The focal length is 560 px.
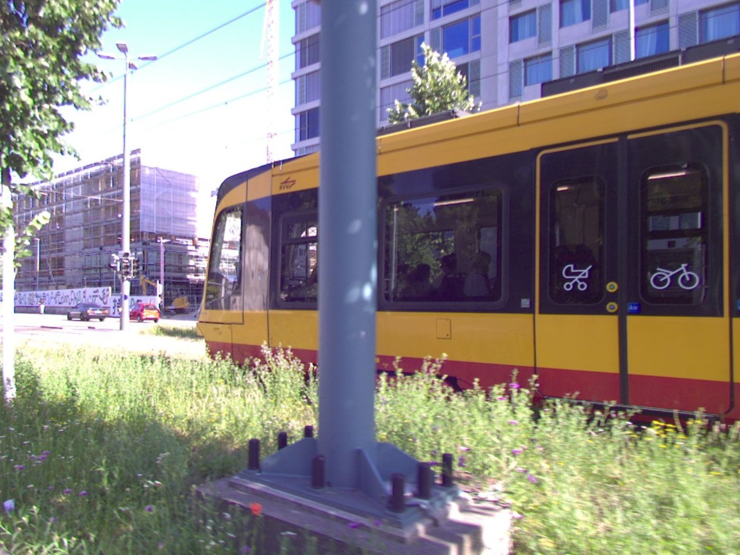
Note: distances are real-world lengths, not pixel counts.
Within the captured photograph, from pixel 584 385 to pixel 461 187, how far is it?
90.2 inches

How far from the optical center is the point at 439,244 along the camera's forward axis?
6347 millimetres

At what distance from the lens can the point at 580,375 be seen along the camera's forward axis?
5.54 metres

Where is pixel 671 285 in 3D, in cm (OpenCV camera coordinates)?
(252, 7, 518)

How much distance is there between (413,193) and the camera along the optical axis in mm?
6502

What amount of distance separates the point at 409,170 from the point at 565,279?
6.96 feet

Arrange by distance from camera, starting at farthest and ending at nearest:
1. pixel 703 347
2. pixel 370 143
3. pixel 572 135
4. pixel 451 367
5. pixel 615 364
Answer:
pixel 451 367
pixel 572 135
pixel 615 364
pixel 703 347
pixel 370 143

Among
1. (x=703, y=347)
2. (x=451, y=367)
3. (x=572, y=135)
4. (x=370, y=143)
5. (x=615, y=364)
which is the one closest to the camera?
(x=370, y=143)

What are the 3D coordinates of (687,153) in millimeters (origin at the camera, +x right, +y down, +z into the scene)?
(2615, -999, 5145)

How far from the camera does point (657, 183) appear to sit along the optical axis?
17.0ft

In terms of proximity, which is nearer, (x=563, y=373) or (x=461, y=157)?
(x=563, y=373)

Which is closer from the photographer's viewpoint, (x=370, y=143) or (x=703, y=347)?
(x=370, y=143)

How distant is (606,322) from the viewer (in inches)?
213

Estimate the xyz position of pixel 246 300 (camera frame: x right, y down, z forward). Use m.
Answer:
(-1.80, 0.32, 8.05)

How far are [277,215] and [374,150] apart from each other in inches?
196

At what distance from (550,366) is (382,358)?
192 centimetres

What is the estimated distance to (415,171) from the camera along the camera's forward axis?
6.63 meters

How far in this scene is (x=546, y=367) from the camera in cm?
558

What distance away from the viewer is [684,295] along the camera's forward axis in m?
5.18

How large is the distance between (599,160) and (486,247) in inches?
58.2

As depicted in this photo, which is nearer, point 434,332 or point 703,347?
point 703,347

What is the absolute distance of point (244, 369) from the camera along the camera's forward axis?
7747mm

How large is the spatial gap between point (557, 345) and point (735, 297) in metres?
1.40
